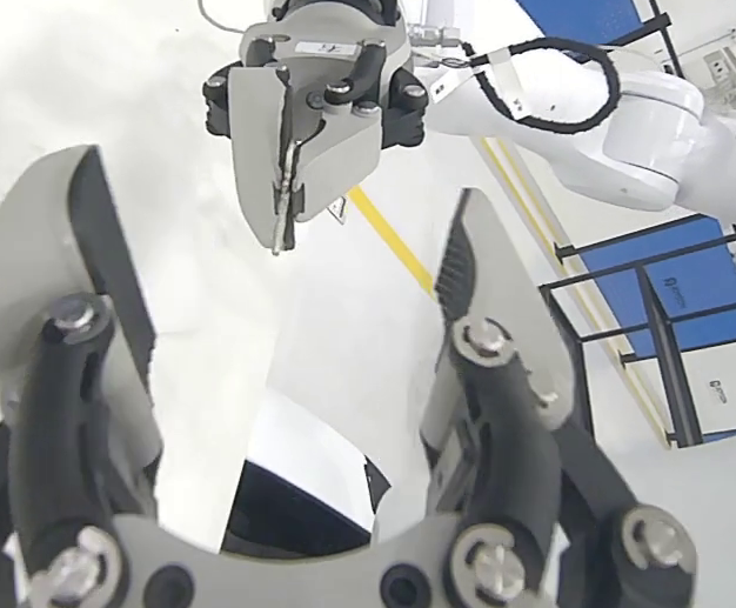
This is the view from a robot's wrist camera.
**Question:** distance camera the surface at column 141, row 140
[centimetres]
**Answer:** 35.2

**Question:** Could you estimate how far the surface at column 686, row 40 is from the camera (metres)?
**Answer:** 5.612

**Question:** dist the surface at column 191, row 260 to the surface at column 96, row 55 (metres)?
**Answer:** 0.150

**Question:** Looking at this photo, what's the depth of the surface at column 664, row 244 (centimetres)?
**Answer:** 349.4

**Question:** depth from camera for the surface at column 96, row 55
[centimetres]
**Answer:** 32.9

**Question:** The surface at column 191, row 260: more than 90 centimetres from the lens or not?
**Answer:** no

